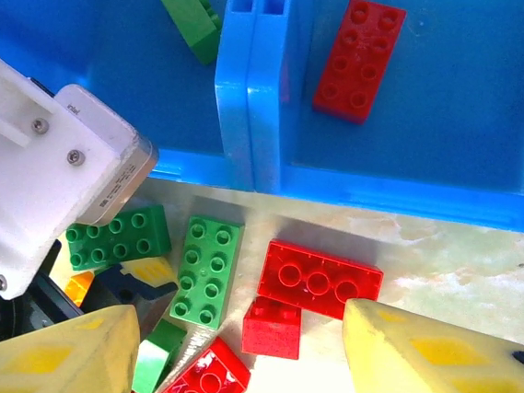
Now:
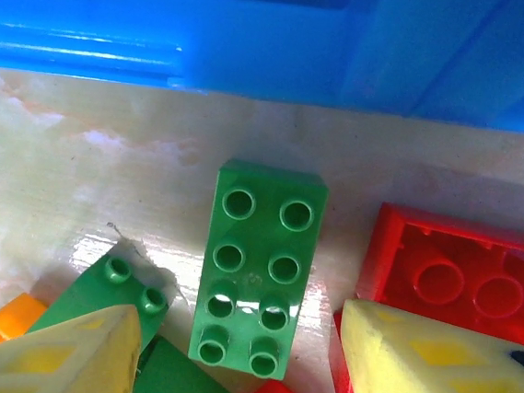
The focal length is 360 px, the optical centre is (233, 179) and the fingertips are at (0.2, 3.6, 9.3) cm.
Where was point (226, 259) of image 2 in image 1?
[190, 258]
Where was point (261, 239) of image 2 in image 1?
[206, 249]
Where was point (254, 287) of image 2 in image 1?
[203, 274]
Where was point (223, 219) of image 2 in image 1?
[190, 238]
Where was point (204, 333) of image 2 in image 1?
[178, 299]
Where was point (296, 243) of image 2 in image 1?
[222, 251]
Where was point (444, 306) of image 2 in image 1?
[294, 288]
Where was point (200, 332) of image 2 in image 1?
[175, 299]
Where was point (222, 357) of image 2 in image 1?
[185, 312]
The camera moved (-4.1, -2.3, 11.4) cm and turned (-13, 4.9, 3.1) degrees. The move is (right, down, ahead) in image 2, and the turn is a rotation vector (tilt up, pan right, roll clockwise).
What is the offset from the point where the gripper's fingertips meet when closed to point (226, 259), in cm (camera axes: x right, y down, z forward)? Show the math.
Same point in image 1: (190, 258)
Lens distortion: small
Without the rotation = (190, 258) rotated by (13, -4.9, -3.1) degrees = (162, 179)
Disparity in y = 179 - 259 = -80 px
Pixels from centre = 179 - 179 = 0 px
Depth = (focal length * move down - pixels from centre * move ahead) / disparity = (360 * (-2.3) - 0 * 11.4) / (-80) = (-828 - 0) / (-80) = -828 / (-80) = 10.3 cm
Right of the camera = (x - centre x) * depth / focal length = (226 - 233) * 10.3 / 360 = -0.2 cm
Down from the camera = (y - centre y) * depth / focal length = (259 - 179) * 10.3 / 360 = 2.3 cm
Offset = (right, down, depth) - fingertips = (-0.2, 2.3, 10.3) - (0.2, 3.6, 9.3) = (-0.4, -1.3, 1.0) cm
Between the fingers? maybe
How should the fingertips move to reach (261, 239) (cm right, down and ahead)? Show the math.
Same point in image 1: (206, 249)
Lens distortion: small
Without the rotation = (206, 249) rotated by (13, -4.9, -3.1) degrees = (177, 169)
Disparity in x = 177 - 261 = -84 px
Pixels from centre = 177 - 233 = -56 px
Depth = (focal length * move right - pixels from centre * move ahead) / disparity = (360 * (-4.1) - (-56) * 11.4) / (-84) = (-1476 - (-638.4)) / (-84) = -837.6 / (-84) = 10.0 cm
Right of the camera = (x - centre x) * depth / focal length = (261 - 233) * 10.0 / 360 = 0.8 cm
Down from the camera = (y - centre y) * depth / focal length = (239 - 179) * 10.0 / 360 = 1.7 cm
Offset = (right, down, depth) - fingertips = (0.8, 1.7, 10.0) - (0.2, 3.6, 9.3) = (0.6, -1.9, 0.7) cm
Between the fingers? maybe
